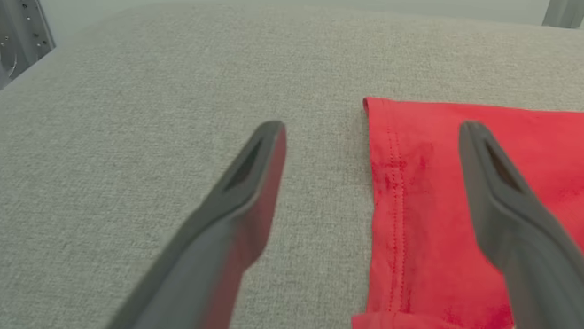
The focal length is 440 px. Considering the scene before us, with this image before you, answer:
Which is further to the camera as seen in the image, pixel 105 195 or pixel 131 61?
pixel 131 61

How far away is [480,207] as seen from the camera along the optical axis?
0.081 m

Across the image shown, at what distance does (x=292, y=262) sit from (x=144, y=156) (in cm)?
12.2

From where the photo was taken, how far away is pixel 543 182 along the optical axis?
239 mm

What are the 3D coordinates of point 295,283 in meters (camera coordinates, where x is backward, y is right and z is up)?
(-0.216, 0.003, -0.056)

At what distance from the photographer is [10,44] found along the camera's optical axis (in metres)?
0.892

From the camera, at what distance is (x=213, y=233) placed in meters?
0.079

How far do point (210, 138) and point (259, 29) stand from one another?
0.561 feet

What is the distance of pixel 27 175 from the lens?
0.281 metres

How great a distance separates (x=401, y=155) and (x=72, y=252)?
17.9 centimetres

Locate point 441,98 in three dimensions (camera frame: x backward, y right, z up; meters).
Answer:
(-0.311, 0.113, 0.049)

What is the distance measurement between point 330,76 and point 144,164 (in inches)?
5.94

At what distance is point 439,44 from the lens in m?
0.385

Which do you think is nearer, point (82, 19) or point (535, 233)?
point (535, 233)

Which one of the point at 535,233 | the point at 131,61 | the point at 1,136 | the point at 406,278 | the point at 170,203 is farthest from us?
the point at 131,61

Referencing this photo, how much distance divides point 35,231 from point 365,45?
0.278 metres

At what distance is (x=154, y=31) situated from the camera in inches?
16.75

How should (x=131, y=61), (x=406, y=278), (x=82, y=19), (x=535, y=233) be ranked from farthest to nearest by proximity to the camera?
(x=82, y=19) > (x=131, y=61) > (x=406, y=278) > (x=535, y=233)

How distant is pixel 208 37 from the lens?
407 millimetres

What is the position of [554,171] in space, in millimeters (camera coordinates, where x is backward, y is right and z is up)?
(-243, 159, -6)

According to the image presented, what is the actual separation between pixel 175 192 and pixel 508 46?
1.073ft

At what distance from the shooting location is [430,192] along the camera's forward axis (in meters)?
0.227

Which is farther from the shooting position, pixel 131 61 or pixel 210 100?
pixel 131 61
